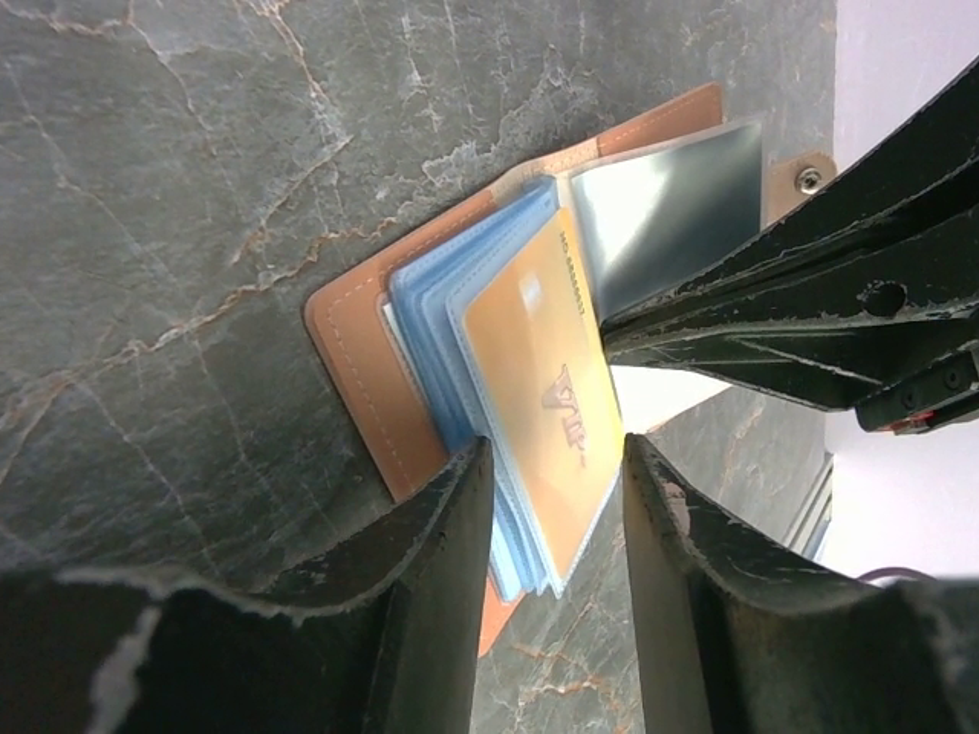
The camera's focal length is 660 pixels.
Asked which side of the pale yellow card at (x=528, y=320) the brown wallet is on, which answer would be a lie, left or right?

Right.

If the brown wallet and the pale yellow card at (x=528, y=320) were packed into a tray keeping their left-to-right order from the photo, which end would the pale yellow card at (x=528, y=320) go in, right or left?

Right.

